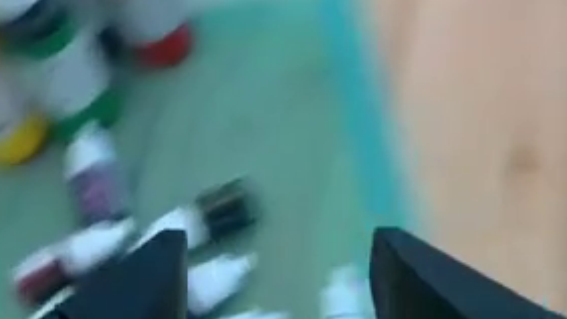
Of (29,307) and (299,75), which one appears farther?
(299,75)

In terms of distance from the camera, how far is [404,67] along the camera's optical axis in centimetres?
29.0

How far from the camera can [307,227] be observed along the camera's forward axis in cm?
25.7

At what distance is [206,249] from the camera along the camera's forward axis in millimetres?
253

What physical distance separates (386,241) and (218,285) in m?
0.138

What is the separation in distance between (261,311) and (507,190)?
0.105 metres

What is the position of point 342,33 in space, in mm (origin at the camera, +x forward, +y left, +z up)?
(301, -26, 57)

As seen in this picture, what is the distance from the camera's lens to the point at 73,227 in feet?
0.858

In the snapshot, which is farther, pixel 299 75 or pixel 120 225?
pixel 299 75

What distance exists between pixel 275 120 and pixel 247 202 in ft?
0.149

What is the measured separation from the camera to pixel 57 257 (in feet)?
0.779

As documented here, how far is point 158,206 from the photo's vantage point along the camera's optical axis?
26.5 cm

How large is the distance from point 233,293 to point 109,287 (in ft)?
0.523

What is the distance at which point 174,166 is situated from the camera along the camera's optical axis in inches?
10.76

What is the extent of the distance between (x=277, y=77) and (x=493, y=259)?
116 mm

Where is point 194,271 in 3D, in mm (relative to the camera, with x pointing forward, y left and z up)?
(233, 32, -40)

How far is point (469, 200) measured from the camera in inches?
10.16

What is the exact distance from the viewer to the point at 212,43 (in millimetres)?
303

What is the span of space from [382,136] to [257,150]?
5.2 centimetres

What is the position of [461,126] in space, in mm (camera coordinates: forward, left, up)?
(274, -71, 14)
